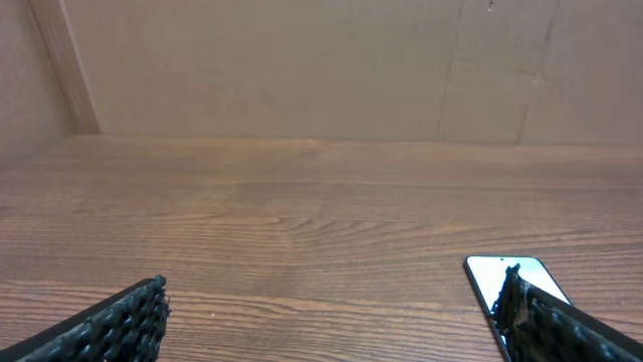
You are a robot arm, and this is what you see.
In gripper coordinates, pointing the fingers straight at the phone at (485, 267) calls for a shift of 162 mm to the right and 146 mm down.
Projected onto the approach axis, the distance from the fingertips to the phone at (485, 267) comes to 181 mm.
